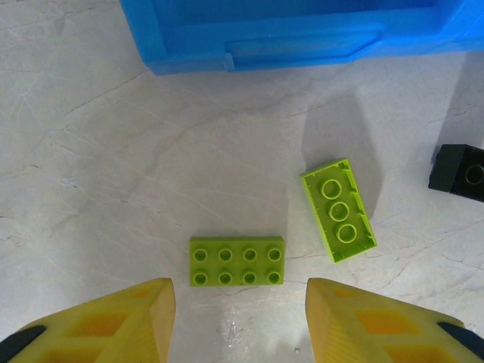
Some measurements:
(1) width of the lime studded brick near (237, 261)?
Solution: Maybe 1.3 inches.
(2) Along whichever side is longest, how long is the lime studded brick near (237, 261)?
Solution: My estimate is 2.4 inches.
(3) Tell me how far into the scene the upturned lime brick near (339, 210) sits, measured from the camera.
Solution: It's roughly 7.7 inches from the lens.
(4) How far away does the black brick near (459, 172) sit from the point where this was shot?
Solution: Approximately 7.2 inches.
